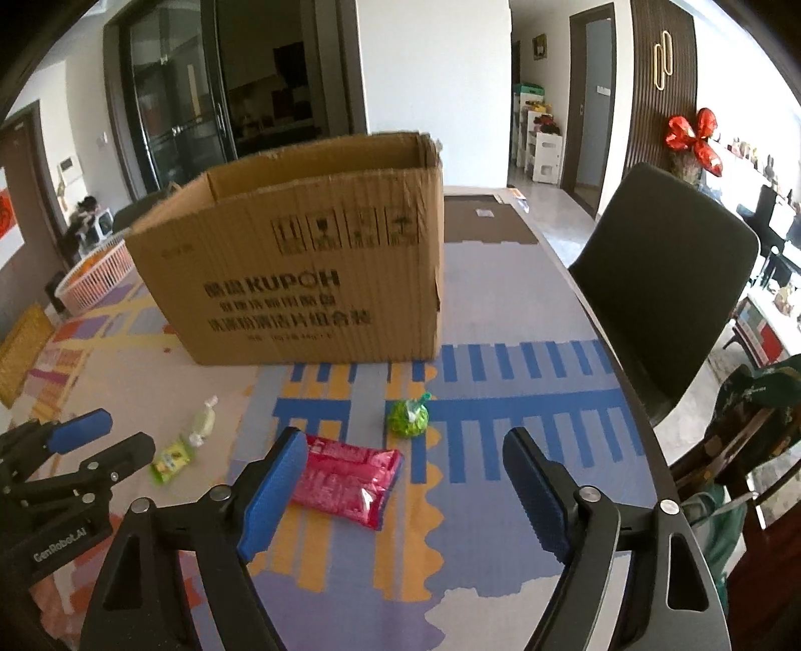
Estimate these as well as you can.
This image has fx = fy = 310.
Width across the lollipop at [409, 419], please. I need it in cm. about 2.8 cm
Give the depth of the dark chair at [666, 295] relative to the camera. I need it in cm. about 41.2 cm
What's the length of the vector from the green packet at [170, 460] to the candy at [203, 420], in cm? about 4.7 cm
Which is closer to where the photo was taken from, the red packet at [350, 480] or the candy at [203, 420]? the red packet
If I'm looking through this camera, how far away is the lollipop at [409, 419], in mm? about 185 mm
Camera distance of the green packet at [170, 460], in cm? about 17.0 cm
